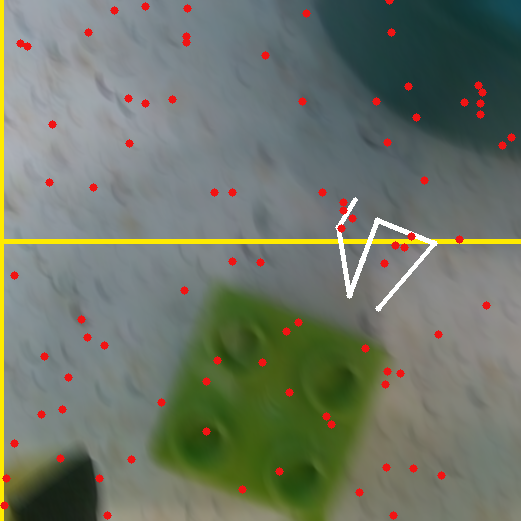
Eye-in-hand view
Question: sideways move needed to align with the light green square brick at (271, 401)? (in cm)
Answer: Left: 1 centimeter.

